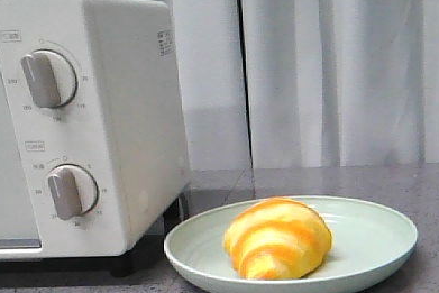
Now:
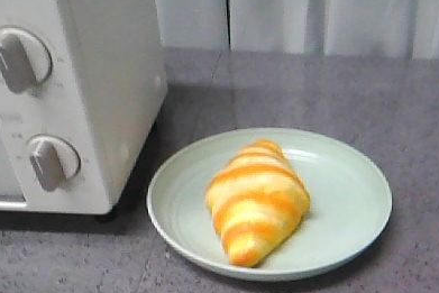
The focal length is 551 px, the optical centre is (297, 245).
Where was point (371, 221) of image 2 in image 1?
[398, 253]
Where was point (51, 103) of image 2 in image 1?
[73, 127]
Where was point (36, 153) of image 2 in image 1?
[55, 174]
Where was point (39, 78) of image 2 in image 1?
[64, 99]
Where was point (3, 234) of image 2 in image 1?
[15, 290]
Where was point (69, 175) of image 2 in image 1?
[86, 208]
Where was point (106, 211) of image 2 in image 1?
[121, 252]
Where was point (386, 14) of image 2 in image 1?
[395, 123]
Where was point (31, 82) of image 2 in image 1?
[57, 102]
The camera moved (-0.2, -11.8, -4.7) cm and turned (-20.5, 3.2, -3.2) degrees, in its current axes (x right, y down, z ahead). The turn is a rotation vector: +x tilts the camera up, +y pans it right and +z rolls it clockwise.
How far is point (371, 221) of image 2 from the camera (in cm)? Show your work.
Same point in image 1: (398, 253)
Lens distortion: small
Corrected for the turn = (398, 253) rotated by (20.5, -3.2, 3.2) degrees = (376, 54)
Parallax in y = 54 - 221 = -167 px
Pixels from centre = 54 - 245 = -191 px
Depth = (focal length × move down - pixels from centre × move ahead) / parallax = (551 × (-11.8) - (-191) × (-4.7)) / (-167) = (-6501.8 - 897.7) / (-167) = -7399.5 / (-167) = 44.3 cm
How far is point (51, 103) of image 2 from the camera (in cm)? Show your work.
Same point in image 1: (73, 127)
Lens distortion: small
Corrected for the turn = (73, 127) rotated by (20.5, -3.2, 3.2) degrees = (9, -131)
Parallax in y = -131 - 103 = -234 px
Pixels from centre = -131 - 245 = -376 px
Depth = (focal length × move down - pixels from centre × move ahead) / parallax = (551 × (-11.8) - (-376) × (-4.7)) / (-234) = (-6501.8 - 1767.2) / (-234) = -8269 / (-234) = 35.3 cm
